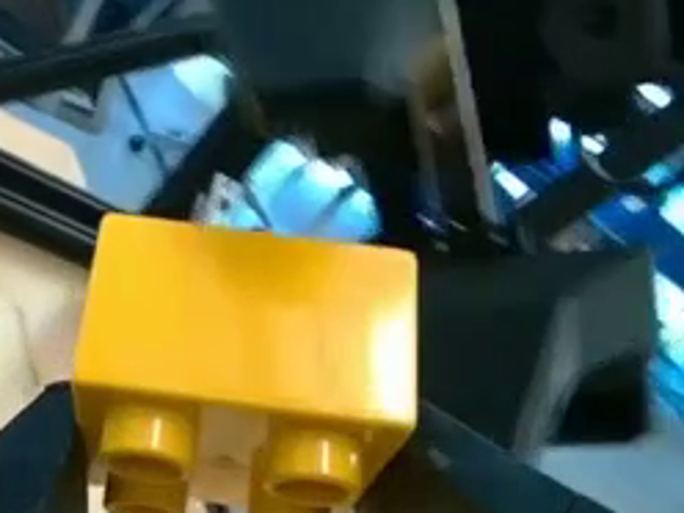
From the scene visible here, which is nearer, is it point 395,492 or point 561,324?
point 395,492

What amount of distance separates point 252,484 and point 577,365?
78 mm

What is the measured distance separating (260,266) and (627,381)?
0.109 metres

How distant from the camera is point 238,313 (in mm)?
89

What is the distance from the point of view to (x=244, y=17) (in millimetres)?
89

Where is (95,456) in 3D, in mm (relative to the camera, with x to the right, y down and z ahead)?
(-26, 21, 91)

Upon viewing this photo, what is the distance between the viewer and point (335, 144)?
0.577 ft

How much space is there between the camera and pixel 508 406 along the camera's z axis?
0.443 feet

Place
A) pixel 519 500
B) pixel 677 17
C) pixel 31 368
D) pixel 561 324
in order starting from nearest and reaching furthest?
1. pixel 519 500
2. pixel 561 324
3. pixel 677 17
4. pixel 31 368

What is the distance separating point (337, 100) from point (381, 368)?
0.026 m

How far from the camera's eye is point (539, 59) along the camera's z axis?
6.48 inches

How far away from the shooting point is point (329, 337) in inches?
3.54

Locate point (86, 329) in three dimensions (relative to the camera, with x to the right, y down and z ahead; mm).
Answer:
(-25, 7, 85)

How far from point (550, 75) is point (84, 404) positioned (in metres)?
0.111

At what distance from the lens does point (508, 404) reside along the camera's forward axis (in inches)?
5.33

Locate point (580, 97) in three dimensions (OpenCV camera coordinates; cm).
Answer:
(4.0, -2.8, 17.0)

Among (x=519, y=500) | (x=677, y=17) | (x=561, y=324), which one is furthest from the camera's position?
(x=677, y=17)

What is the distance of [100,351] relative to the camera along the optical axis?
0.084 m

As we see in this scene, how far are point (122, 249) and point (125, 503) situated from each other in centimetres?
2.8

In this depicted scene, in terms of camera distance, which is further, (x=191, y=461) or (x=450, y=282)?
(x=450, y=282)

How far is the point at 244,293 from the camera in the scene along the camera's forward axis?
0.091 meters
